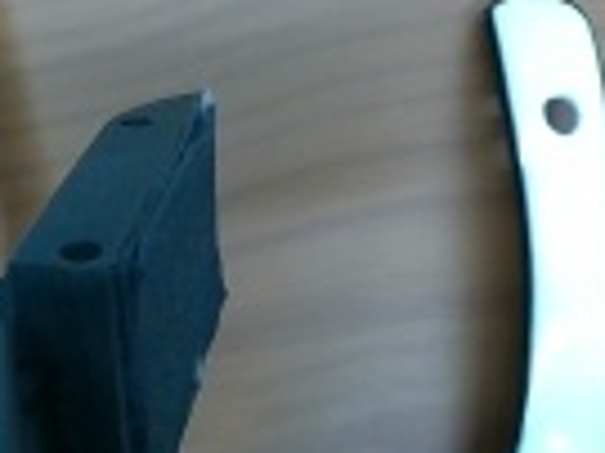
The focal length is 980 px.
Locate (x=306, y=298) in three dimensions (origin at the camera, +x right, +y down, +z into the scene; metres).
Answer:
(0.001, 0.010, 0.139)

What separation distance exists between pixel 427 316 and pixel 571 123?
0.036m

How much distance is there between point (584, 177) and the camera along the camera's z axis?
13.9cm

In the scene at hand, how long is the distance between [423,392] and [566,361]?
0.070ft

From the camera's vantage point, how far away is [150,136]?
9.8 cm

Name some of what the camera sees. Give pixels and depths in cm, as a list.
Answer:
- spoon (557,307): 13.9 cm

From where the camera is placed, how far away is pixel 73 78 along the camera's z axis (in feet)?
0.422

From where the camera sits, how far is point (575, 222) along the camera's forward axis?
139 mm

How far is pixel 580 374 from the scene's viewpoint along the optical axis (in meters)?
0.140

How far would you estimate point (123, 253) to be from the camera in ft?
0.255

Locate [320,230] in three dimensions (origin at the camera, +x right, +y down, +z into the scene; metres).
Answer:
(0.003, 0.000, 0.139)

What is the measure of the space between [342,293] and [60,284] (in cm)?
6.8

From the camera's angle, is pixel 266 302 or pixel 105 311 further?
pixel 266 302

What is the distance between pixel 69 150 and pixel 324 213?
36 millimetres

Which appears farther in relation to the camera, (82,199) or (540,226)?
(540,226)

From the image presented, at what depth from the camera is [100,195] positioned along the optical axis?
0.087 metres

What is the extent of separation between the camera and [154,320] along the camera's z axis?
84 mm
